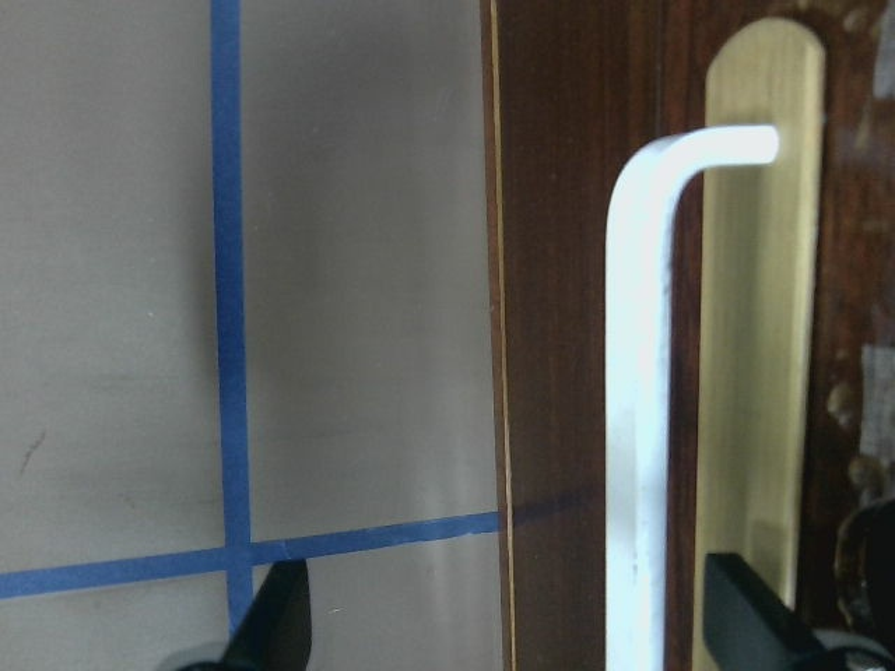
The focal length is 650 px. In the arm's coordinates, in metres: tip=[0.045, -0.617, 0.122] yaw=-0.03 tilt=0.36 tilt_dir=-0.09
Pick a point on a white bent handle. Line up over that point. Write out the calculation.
White bent handle: pixel (653, 178)
Going straight down, the gripper lands at: (378, 436)
Offset right in the picture ≈ 0.017 m
Offset up in the picture ≈ 0.092 m
Picture right, in the arm's axes = (cos(yaw), sin(yaw)) = (cos(-0.03), sin(-0.03)) = (1.000, -0.030)
Picture up, in the arm's axes = (-sin(yaw), cos(yaw)) = (0.030, 1.000)
Move = offset right × picture right + offset up × picture up = 0.017 × (1.000, -0.030) + 0.092 × (0.030, 1.000) = (0.020, 0.091) m
Target = tip + move = (0.045, -0.617) + (0.020, 0.091) = (0.065, -0.526) m
Length of the move = √(0.020² + 0.091²) = 0.093 m
Lined up already (within 0.02 m)? 0.093 ≥ 0.02, so no
